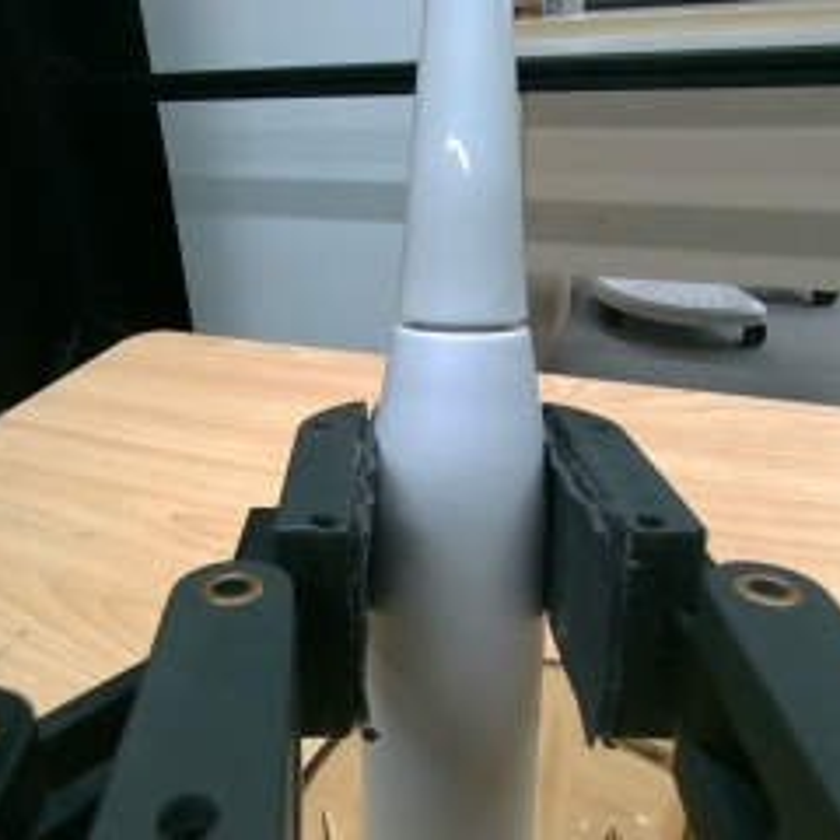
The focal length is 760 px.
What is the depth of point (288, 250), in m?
1.48
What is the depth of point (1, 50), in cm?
113.5
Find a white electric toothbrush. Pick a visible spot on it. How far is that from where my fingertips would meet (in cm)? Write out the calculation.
Where the fingertips would meet: at (447, 464), depth ≈ 11.2 cm
White electric toothbrush: at (456, 561), depth ≈ 9.3 cm
Forward = object depth − fingertip depth = 9.3 − 11.2 = -1.9 cm
Right of the fingertips ≈ 0.0 cm
Down from the fingertips ≈ 1.1 cm
Straight-line distance = √(forward² + right² + down²) = √((-1.9)² + 0.0² + 1.1²) = 2.2 cm
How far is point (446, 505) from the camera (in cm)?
9.2
